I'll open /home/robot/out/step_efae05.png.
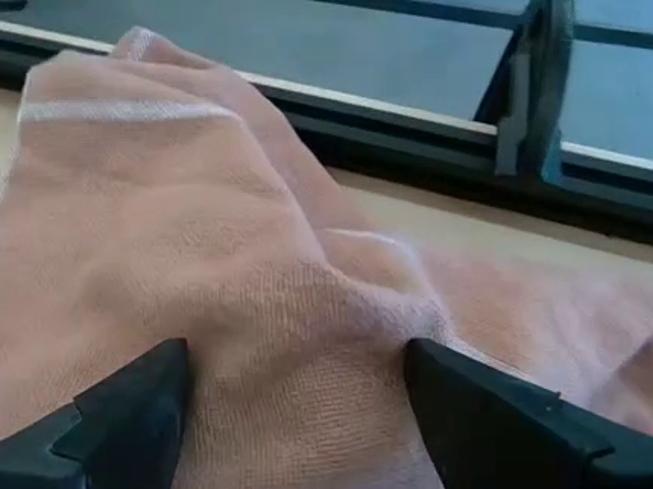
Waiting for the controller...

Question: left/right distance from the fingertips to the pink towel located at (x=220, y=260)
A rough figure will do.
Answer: I'd say 0.02 m to the left.

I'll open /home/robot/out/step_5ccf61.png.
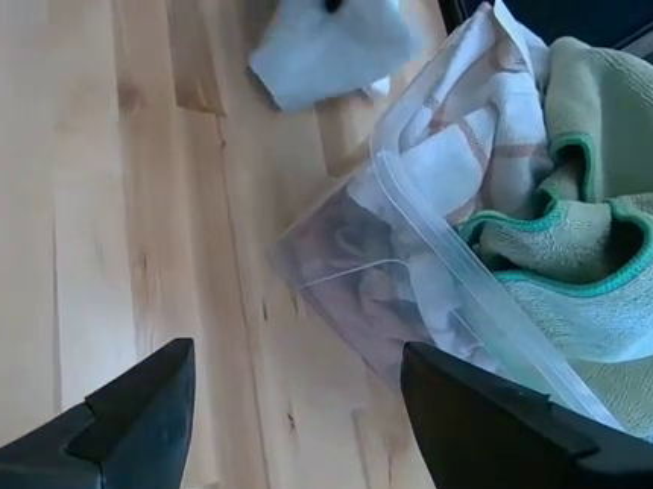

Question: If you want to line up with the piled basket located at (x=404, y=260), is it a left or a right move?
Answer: Confirmed: right.

